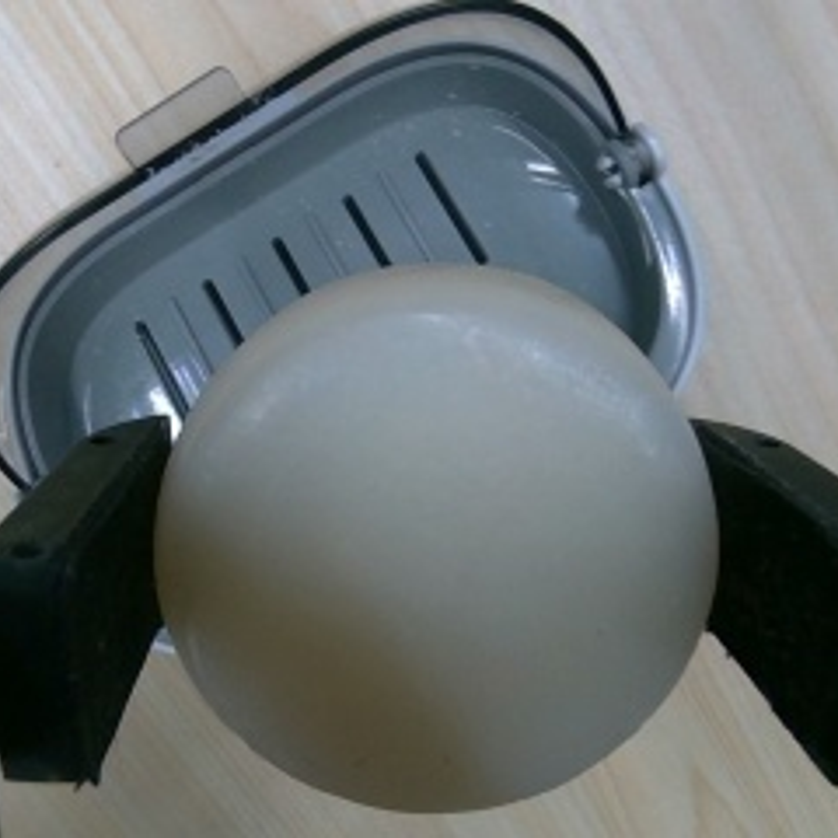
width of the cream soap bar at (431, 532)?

roughly 62 mm

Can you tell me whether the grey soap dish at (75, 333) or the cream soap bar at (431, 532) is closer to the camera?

It looks like the cream soap bar is nearer.

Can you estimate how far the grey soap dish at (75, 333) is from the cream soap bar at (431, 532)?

Roughly 126 mm in a straight line.

